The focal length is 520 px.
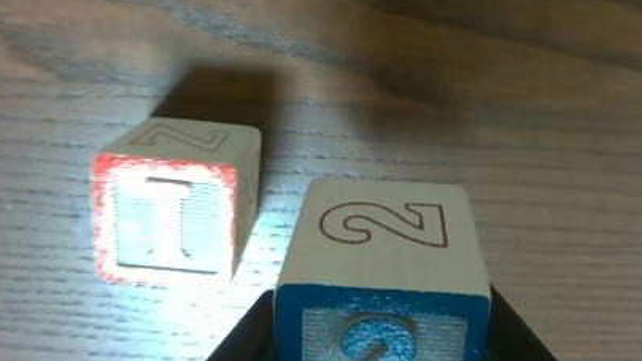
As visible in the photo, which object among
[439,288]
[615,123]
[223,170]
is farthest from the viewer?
[615,123]

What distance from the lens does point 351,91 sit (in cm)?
13.3

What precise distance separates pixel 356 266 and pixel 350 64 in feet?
0.22

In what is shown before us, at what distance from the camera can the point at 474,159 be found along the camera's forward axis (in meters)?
0.14

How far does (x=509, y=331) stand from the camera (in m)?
0.07

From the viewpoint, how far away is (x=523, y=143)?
13.6 cm

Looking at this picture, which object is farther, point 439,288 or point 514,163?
point 514,163

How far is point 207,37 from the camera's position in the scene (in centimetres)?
13.0

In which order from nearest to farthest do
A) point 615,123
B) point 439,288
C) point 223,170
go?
1. point 439,288
2. point 223,170
3. point 615,123

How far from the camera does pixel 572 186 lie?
0.14m

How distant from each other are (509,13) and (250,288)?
0.344 ft

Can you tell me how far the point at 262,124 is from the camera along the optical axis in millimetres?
138

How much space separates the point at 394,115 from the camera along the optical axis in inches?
5.32

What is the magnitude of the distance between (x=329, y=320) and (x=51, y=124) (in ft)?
0.34

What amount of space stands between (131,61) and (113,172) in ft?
0.12

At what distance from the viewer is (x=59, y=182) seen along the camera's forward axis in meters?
0.15

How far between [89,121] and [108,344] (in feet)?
0.23

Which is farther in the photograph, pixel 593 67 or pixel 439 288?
pixel 593 67

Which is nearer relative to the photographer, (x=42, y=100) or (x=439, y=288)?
(x=439, y=288)

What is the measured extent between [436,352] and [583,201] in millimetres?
89

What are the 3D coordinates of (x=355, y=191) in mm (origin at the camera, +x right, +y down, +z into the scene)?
(7, 2, 97)

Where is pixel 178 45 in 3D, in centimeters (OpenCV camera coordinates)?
(-3.6, -3.4, 13.1)

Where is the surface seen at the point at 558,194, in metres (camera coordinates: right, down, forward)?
(0.067, 0.004, 0.141)
